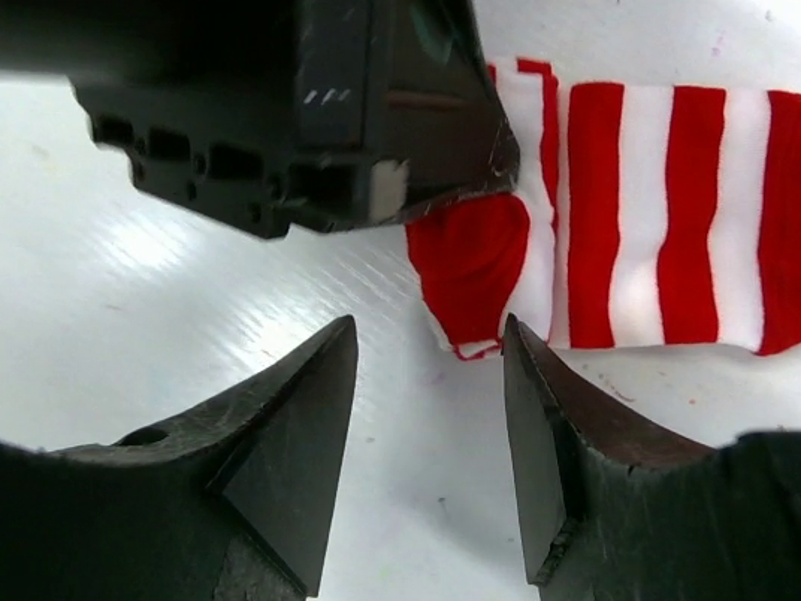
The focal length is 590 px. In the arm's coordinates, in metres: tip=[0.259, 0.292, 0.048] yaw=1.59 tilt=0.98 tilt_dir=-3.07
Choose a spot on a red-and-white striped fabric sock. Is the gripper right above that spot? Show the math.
Red-and-white striped fabric sock: at (673, 216)
Going straight down, the gripper lands at: (435, 333)
Gap right in the image ≈ 0.070 m
Gap up in the image ≈ 0.035 m
Image right, in the arm's axes = (cos(yaw), sin(yaw)) = (cos(1.59), sin(1.59)) = (-0.019, 1.000)
Image up, in the arm's axes = (-sin(yaw), cos(yaw)) = (-1.000, -0.019)
Move = gap right * image right + gap up * image up = 0.070 * (-0.019, 1.000) + 0.035 * (-1.000, -0.019) = (-0.036, 0.069) m
Target = tip + move = (0.259, 0.292) + (-0.036, 0.069) = (0.223, 0.361) m
Length of the move = sqrt((-0.036)^2 + 0.069^2) = 0.078 m
Lined up (within 0.02 m)? 0.078 >= 0.02, so no
